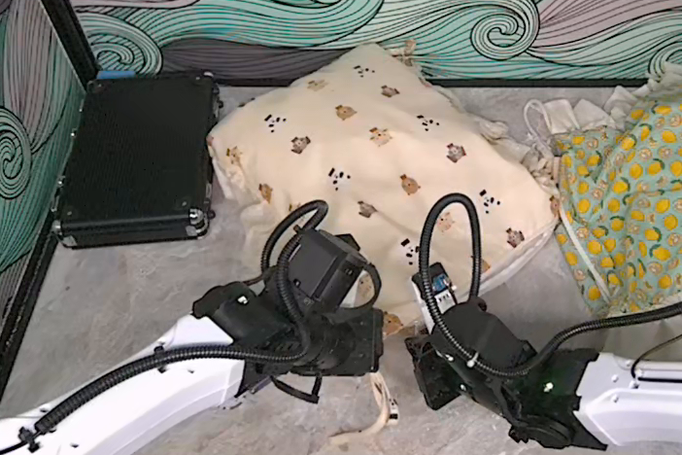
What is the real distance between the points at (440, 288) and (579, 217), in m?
0.378
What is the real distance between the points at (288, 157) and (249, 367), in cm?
44.2
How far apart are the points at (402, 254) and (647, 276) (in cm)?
33.8
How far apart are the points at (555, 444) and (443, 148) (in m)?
0.467
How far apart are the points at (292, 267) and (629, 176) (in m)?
0.611
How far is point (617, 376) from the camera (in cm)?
59.0
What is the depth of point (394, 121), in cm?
102.3
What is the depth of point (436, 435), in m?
0.856
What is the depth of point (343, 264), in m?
0.649
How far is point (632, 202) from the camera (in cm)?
103.2
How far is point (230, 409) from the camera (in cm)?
87.6
